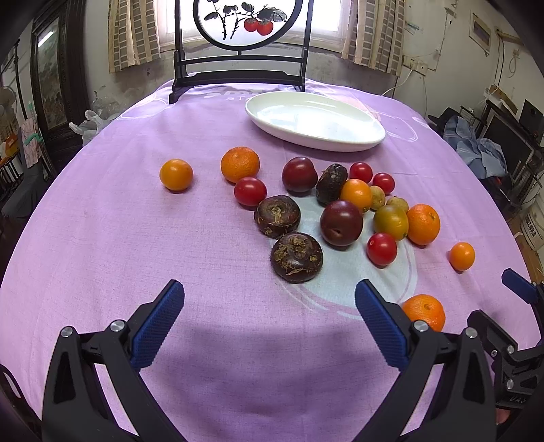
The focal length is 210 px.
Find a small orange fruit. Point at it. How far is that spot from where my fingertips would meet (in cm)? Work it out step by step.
Where the fingertips would meet: pixel (268, 278), depth: about 13.1 cm
Small orange fruit: pixel (240, 163), depth: about 21.7 cm
Ahead = object depth - fingertip depth = 21.7 - 13.1 = 8.6 cm
Right of the fingertips: about -3.0 cm
Down from the fingertips: about -10.0 cm
Total distance = sqrt(ahead^2 + right^2 + down^2) = sqrt(8.6^2 + (-3.0)^2 + (-10.0)^2) = 13.5 cm
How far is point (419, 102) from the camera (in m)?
0.91
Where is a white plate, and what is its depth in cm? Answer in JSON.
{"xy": [310, 120], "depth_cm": 35.7}
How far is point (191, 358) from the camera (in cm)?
11.8
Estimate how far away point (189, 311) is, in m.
0.14
